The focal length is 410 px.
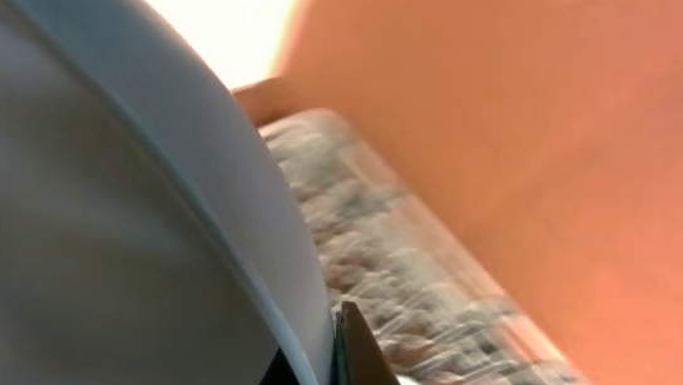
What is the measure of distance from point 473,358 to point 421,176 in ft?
0.781

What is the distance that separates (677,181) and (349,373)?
45.4 centimetres

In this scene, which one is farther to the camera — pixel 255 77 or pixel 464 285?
pixel 255 77

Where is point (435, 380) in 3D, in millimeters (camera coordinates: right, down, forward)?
(108, 217, 475)

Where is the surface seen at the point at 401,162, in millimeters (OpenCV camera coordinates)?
(85, -43, 585)

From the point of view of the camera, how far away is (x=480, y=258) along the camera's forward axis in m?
0.559

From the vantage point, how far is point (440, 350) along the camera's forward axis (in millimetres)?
488

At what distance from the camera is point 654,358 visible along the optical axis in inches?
18.21

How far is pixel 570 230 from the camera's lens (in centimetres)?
47.1

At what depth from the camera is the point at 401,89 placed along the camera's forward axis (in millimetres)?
544

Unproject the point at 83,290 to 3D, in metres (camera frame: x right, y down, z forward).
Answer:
(-0.078, 0.030, 0.118)

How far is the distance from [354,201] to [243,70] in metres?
0.303

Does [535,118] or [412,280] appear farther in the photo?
[412,280]

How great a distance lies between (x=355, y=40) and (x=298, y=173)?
0.200m

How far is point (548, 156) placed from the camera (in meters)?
0.459

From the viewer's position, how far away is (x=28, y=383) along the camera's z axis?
134mm

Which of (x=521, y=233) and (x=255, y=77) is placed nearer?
(x=521, y=233)

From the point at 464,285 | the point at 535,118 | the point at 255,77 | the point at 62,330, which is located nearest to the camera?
the point at 62,330

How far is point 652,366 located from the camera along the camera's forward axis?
46.8 cm

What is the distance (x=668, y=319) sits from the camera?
1.440 ft

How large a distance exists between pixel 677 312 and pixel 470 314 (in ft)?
0.657

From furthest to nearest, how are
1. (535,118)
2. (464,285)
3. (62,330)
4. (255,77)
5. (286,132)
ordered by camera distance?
(255,77) → (286,132) → (464,285) → (535,118) → (62,330)

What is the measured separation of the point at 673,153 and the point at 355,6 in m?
0.389
